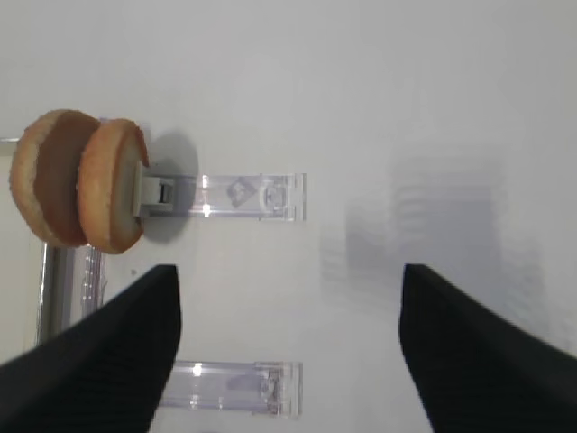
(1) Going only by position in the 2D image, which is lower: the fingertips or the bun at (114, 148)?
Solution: the fingertips
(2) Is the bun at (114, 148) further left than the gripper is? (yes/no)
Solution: yes
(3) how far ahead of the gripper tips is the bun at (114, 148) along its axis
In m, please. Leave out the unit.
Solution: 0.165
